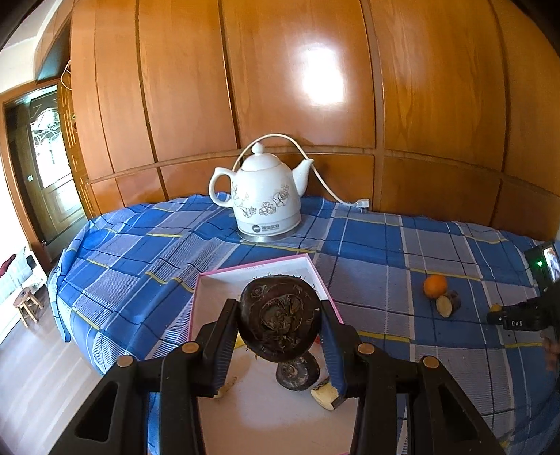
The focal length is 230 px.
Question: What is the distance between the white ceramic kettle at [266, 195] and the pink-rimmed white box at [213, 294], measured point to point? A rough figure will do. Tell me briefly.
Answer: Just about 21 cm.

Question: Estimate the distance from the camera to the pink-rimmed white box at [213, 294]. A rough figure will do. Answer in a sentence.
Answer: It's 34 cm away.

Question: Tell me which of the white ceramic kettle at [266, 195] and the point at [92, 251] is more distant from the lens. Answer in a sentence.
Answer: The point at [92, 251] lies farther out.

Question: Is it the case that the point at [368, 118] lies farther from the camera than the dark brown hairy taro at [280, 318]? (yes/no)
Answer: Yes.

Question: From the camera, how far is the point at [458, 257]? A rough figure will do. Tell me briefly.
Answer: Depth: 36 cm.

